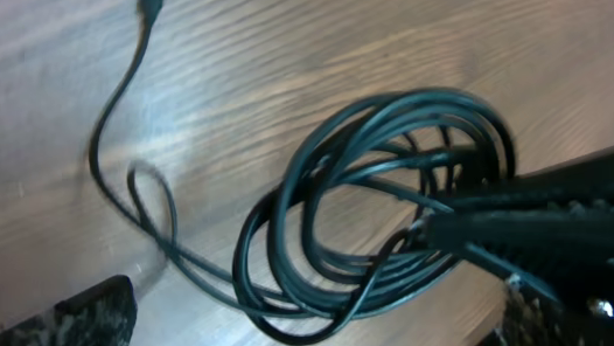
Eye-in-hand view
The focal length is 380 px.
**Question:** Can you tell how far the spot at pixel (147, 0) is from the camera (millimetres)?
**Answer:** About 263 mm from the camera.

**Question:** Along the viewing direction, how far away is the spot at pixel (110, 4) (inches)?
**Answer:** 10.0 in.

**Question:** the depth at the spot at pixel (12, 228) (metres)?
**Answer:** 0.239 m from the camera.

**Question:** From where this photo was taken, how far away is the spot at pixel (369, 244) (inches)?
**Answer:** 14.2 in.

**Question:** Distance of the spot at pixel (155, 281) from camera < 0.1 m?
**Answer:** no

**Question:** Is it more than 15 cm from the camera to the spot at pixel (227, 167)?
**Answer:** yes

